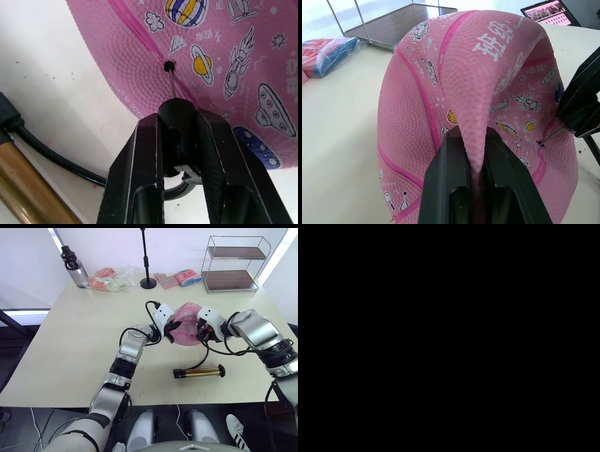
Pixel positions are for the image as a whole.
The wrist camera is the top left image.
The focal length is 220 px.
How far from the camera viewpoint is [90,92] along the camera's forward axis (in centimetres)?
18.8

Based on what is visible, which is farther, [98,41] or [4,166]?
[4,166]

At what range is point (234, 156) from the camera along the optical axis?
0.213ft

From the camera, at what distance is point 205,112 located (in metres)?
0.091

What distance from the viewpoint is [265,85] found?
3.04 inches

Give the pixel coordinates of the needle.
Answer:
[171, 80]

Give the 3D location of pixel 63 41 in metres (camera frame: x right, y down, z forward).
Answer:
(-0.073, -0.060, 0.187)

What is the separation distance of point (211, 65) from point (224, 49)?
0.034 feet

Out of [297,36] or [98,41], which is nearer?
[297,36]

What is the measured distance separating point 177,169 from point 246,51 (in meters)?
0.053

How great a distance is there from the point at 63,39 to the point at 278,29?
0.169 m

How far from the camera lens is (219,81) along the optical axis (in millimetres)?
101

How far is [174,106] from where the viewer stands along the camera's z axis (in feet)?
0.315

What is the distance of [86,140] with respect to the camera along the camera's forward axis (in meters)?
0.188

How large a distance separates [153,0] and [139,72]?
0.035 meters

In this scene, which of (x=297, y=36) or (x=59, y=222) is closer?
(x=297, y=36)

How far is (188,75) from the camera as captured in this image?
0.363 feet

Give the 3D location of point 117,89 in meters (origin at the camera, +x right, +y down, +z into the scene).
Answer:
(-0.017, -0.013, 0.122)
